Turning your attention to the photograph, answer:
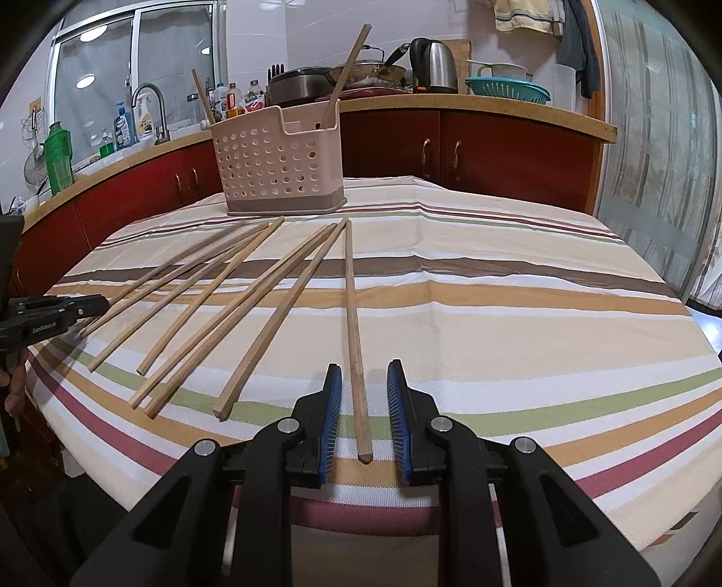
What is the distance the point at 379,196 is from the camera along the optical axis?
367 mm

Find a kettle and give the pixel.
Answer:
[436,65]

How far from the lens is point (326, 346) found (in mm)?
153

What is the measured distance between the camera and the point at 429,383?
129 mm

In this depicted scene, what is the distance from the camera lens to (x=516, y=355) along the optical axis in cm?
13.7

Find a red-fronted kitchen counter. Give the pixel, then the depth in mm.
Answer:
[496, 149], 509 mm

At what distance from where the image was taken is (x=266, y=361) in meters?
0.15

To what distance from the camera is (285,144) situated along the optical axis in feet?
0.93

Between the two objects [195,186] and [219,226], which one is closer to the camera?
[219,226]

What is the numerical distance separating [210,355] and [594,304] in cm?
28.1

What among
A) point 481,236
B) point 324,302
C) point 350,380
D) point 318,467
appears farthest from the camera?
point 481,236

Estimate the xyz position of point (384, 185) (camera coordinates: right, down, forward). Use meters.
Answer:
(0.035, -0.189, 0.411)

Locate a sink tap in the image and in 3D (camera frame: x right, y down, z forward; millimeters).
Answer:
(162, 113), at (-944, -905, 805)

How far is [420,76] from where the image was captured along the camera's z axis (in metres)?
0.61

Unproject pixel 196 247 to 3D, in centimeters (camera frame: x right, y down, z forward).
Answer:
(-19.9, -6.9, 28.6)

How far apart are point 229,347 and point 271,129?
0.876ft

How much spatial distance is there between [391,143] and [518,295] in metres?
0.65

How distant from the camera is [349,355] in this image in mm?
147

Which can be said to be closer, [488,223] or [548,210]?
[488,223]

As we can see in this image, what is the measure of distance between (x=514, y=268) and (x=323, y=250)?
164 millimetres
